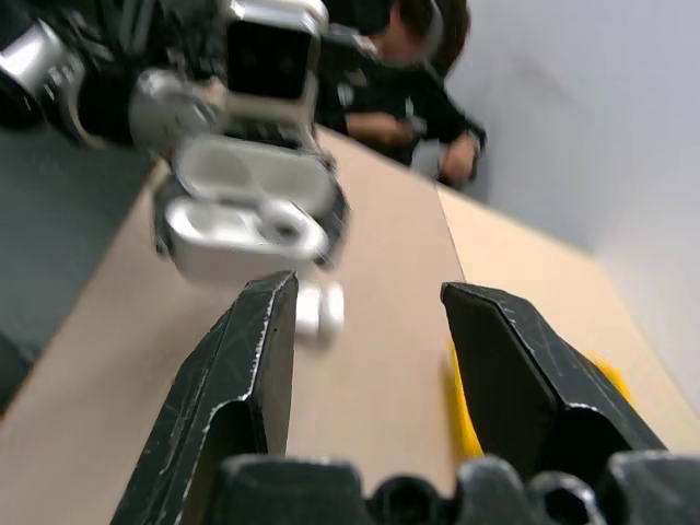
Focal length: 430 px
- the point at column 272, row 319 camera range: 7.1cm
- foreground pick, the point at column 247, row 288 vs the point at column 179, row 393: The point at column 179, row 393
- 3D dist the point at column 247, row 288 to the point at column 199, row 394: 2.8cm
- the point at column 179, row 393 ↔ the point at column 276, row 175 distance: 10.3cm
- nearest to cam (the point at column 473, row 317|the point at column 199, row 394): The point at column 199, row 394
